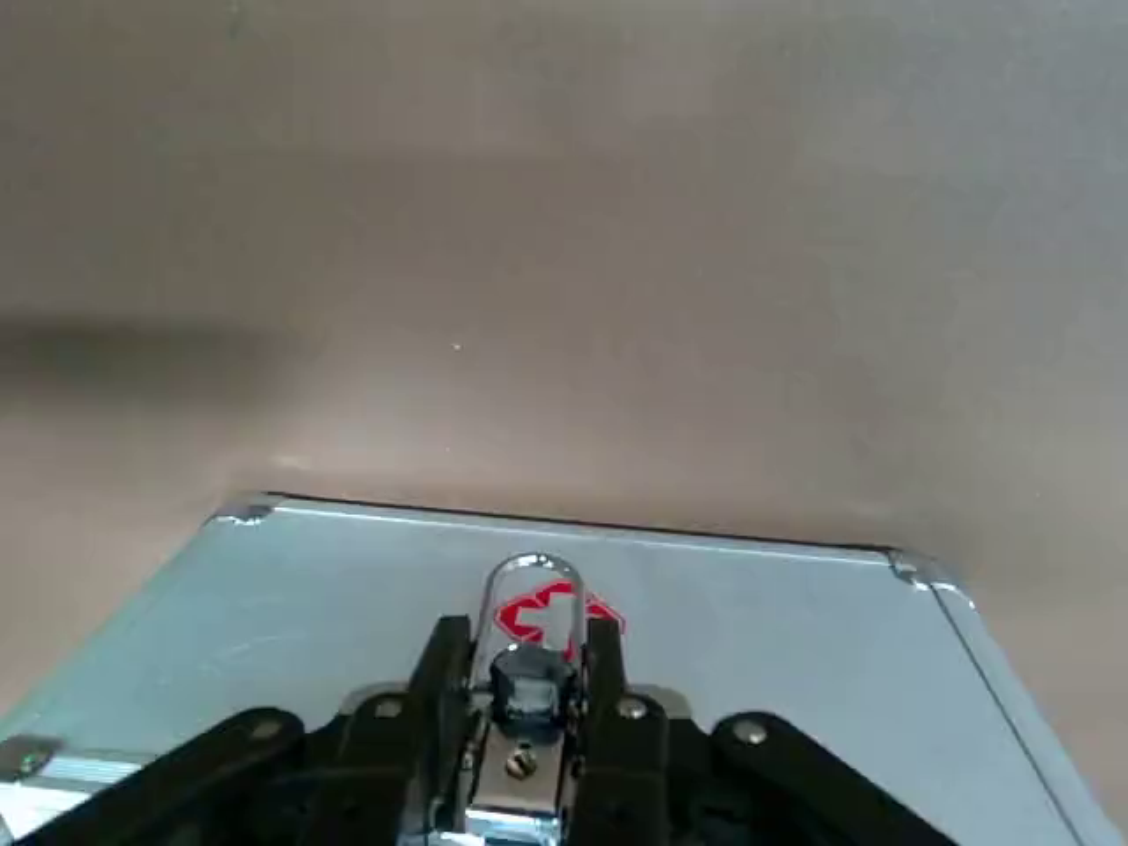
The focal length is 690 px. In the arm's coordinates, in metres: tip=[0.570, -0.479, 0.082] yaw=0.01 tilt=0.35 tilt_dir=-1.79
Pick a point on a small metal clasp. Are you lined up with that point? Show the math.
Small metal clasp: at (527, 589)
Spot straight below the gripper: (533, 639)
Error right in the image ~ -0.005 m
Error up in the image ~ -0.007 m (as if seen from straight overhead; perspective puts the point's pixel above the landing spot)
Image right, in the arm's axes = (cos(yaw), sin(yaw)) = (cos(0.01), sin(0.01)) = (1.000, 0.010)
Image up, in the arm's axes = (-sin(yaw), cos(yaw)) = (-0.010, 1.000)
Move = error right * image right + error up * image up = -0.005 * (1.000, 0.010) + (-0.007) * (-0.010, 1.000) = (-0.005, -0.007) m
Target = tip + move = (0.570, -0.479) + (-0.005, -0.007) = (0.565, -0.486) m
Distance to move = sqrt((-0.005)**2 + (-0.007)**2) = 0.009 m
Lined up (within 0.02 m)? 0.009 < 0.02, so yes
